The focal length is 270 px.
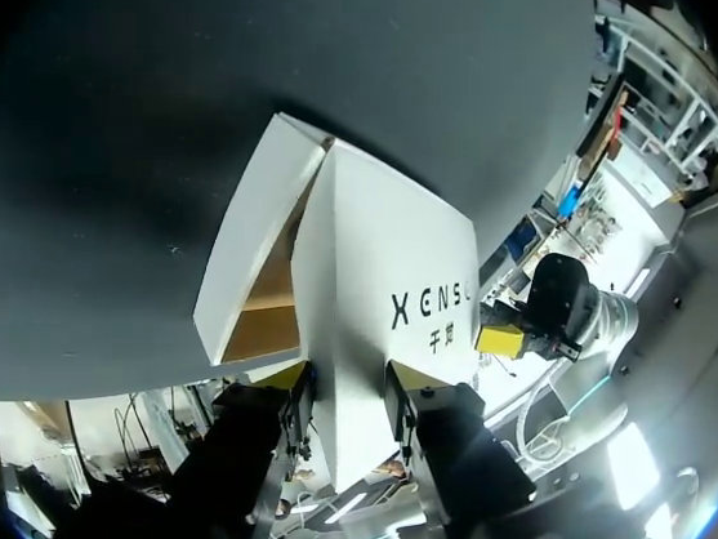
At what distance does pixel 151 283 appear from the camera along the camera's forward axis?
0.115 metres

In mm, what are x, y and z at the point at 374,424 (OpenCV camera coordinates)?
(8, 73, 113)

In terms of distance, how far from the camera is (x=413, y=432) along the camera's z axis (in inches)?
2.71

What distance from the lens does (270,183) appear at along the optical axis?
103 millimetres

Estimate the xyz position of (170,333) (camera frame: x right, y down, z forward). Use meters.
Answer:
(-0.128, 0.044, 0.150)

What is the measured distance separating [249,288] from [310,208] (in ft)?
0.157

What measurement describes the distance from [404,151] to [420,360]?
13.4cm

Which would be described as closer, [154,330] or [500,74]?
[154,330]

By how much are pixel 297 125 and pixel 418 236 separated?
8.0 cm

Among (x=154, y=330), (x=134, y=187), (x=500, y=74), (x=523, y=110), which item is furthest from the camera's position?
(x=523, y=110)

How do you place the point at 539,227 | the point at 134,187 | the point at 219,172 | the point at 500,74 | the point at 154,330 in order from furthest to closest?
the point at 539,227 > the point at 500,74 > the point at 154,330 > the point at 219,172 > the point at 134,187

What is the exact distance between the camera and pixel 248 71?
0.077 metres

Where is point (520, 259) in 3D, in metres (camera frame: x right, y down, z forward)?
(2.426, -0.145, 3.584)

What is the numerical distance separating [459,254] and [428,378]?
0.398ft

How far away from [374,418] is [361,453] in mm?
19

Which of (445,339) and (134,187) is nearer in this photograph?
(134,187)

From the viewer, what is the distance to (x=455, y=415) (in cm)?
6.9

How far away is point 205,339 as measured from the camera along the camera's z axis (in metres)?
0.145

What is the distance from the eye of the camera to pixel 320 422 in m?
0.107

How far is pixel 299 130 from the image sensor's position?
0.093m

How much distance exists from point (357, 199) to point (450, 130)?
0.435ft

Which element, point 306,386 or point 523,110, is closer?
point 306,386

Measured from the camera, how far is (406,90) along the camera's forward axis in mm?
130
